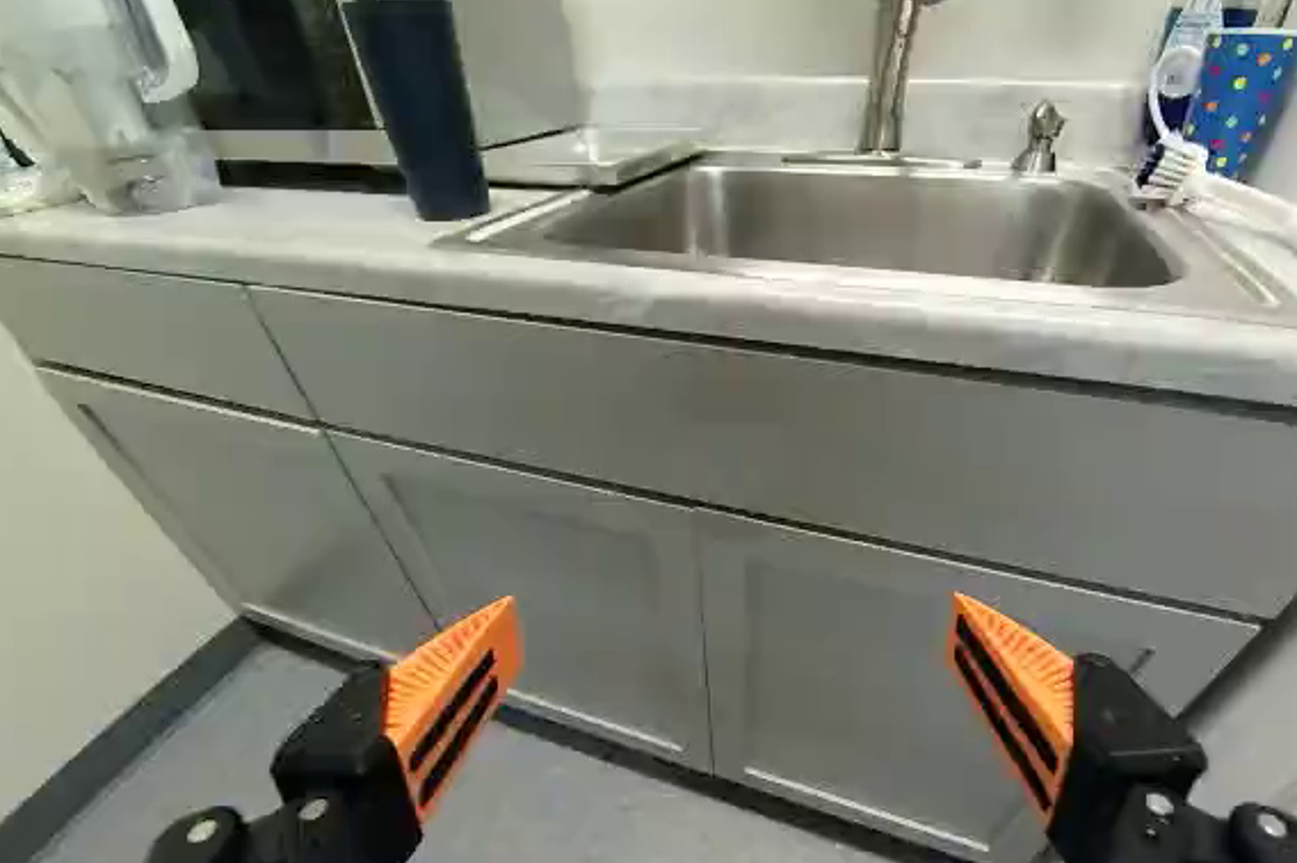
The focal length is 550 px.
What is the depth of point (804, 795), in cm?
79.7
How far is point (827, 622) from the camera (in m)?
0.543
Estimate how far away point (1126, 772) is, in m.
0.110
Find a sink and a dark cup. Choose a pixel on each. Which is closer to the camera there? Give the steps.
Sink: pixel (1222, 286), depth ~ 34.6 cm
Dark cup: pixel (419, 115), depth ~ 47.5 cm
Depths: 34.6 < 47.5
Closer: sink
